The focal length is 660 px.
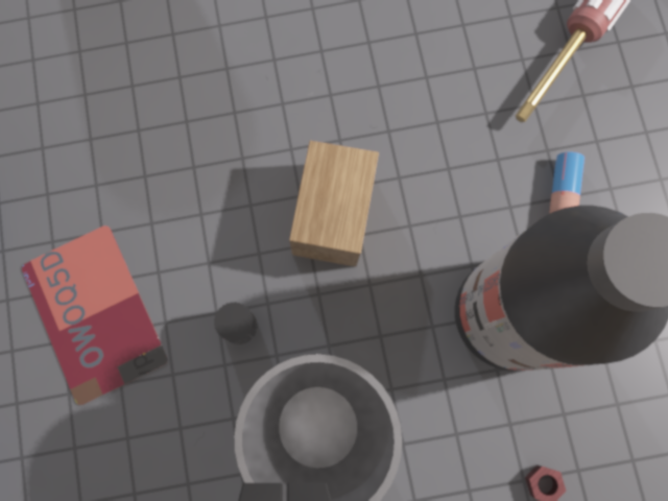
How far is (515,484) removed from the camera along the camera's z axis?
0.346 m

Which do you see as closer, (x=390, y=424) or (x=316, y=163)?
(x=390, y=424)

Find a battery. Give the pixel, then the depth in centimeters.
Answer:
[567, 181], 36.6 centimeters

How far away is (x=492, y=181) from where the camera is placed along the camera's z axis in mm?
379

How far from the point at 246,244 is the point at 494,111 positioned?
0.161 meters

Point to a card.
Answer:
(93, 315)

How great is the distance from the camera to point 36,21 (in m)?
0.394

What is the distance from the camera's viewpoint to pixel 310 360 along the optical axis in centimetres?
27.0

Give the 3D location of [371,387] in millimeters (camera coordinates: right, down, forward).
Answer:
(15, 56, 273)

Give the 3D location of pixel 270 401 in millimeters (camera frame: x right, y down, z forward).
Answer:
(-29, 69, 304)

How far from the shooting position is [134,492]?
34.1cm

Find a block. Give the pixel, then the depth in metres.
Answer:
(333, 203), 0.336 metres

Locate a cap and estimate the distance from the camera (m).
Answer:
(235, 323), 0.334 m

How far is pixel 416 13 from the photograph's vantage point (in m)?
0.400

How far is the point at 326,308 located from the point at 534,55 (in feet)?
0.631

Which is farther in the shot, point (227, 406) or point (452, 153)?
point (452, 153)

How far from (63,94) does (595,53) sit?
313 millimetres

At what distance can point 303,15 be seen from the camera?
39.8cm

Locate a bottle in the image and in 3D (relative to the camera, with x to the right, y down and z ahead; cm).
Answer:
[577, 289], at (8.4, 1.3, 23.3)

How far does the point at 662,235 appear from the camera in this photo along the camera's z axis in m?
0.215

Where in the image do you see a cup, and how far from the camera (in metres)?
(319, 429), 0.345 metres

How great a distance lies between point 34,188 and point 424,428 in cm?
25.5
